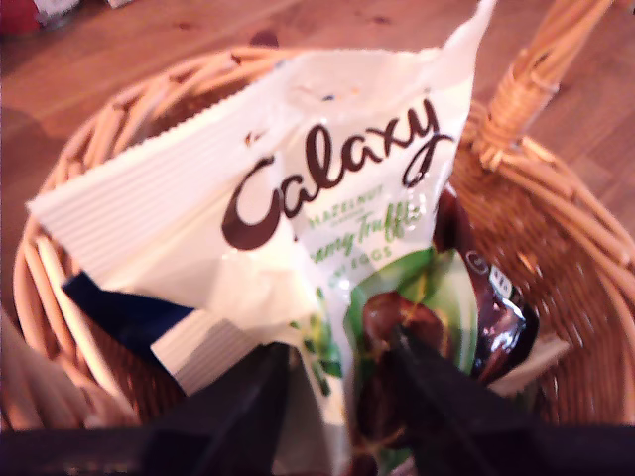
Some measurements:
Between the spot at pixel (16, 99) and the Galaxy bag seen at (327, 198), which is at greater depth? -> the spot at pixel (16, 99)
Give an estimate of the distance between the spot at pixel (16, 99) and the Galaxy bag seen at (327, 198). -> roughly 32.9 centimeters
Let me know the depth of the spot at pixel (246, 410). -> roughly 9.0 centimeters
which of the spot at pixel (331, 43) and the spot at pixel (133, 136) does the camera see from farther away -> the spot at pixel (331, 43)
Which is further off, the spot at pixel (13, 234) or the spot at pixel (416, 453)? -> the spot at pixel (13, 234)
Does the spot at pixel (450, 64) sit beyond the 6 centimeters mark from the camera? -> yes
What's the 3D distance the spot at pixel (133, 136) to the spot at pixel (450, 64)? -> roughly 11.1 centimeters
